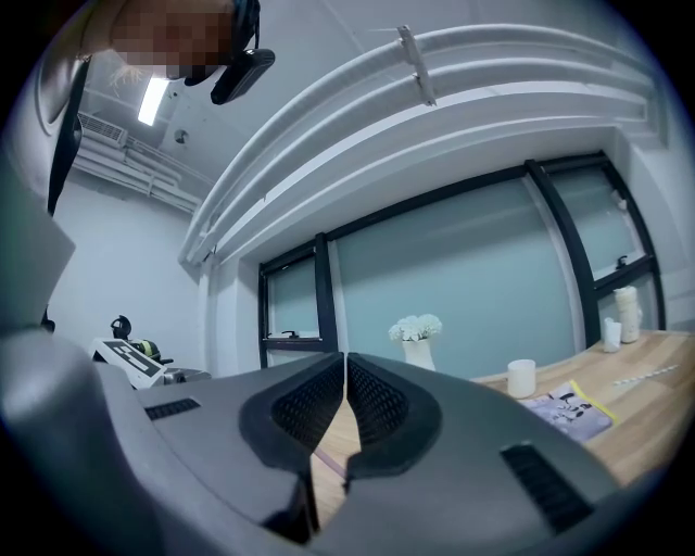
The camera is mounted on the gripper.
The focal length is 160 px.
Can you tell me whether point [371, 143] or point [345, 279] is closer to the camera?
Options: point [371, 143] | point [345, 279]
point [371, 143]
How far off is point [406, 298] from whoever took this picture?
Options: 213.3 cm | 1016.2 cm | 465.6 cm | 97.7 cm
97.7 cm
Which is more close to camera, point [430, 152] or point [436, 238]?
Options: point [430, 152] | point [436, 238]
point [430, 152]
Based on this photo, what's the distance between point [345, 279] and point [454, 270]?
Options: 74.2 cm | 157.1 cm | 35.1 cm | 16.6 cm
74.2 cm
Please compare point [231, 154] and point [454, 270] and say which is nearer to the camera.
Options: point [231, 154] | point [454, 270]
point [454, 270]
